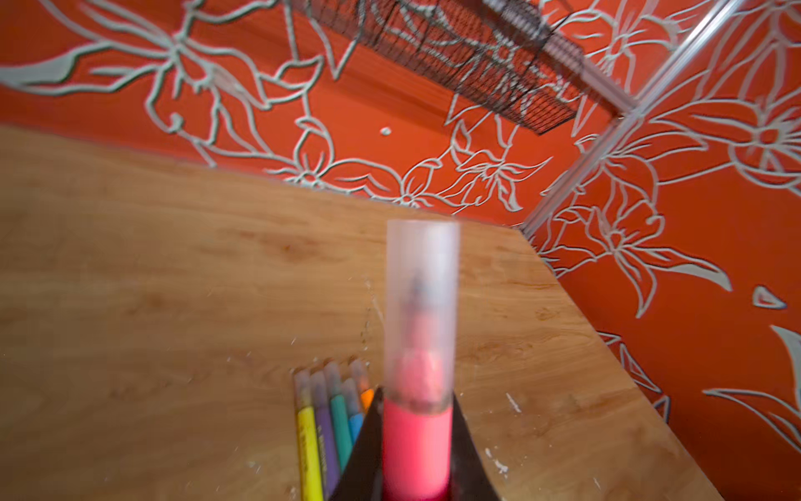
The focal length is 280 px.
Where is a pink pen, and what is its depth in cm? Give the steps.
Pixel: (421, 242)
Endpoints: (384, 360), (453, 362)
Span in pixels = √((453 - 384)² + (362 - 360)²) = 69 px
True span ≈ 1.5 cm
Distance = focal length · true span / span in pixels = 280 · 1.5 / 69 = 6.1 cm
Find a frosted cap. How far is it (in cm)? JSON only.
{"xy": [318, 380], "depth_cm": 30.9}
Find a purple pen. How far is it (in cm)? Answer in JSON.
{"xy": [329, 465], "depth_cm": 26.0}
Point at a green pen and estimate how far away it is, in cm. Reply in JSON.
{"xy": [343, 439], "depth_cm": 27.8}
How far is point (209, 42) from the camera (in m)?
0.387
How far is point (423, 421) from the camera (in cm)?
6.1
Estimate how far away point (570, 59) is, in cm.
54.3
